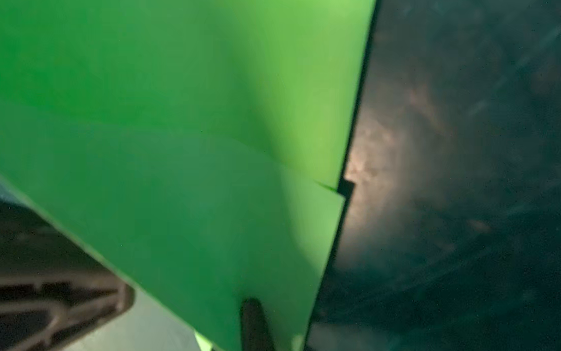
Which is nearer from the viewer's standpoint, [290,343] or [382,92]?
[382,92]

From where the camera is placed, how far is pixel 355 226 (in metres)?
0.078

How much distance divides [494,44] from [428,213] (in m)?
0.030

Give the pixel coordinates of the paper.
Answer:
[113, 31]

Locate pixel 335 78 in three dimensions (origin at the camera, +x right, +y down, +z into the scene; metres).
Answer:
(0.011, -0.018, 0.068)

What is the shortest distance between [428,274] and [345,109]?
0.112 ft

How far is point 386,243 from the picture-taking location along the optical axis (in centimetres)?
7.6

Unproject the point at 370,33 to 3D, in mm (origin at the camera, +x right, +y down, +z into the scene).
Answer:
(16, -25, 63)

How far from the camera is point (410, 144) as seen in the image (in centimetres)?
6.8

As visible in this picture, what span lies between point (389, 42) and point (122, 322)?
139 mm

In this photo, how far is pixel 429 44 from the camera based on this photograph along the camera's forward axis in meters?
0.061

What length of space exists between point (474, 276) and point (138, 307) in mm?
111

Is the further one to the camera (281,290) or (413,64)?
(281,290)

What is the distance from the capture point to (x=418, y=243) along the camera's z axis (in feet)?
0.240

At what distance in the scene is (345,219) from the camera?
3.10 inches

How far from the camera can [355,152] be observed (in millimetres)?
73

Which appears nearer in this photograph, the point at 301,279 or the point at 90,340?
the point at 301,279

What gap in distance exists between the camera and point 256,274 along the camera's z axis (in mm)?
92
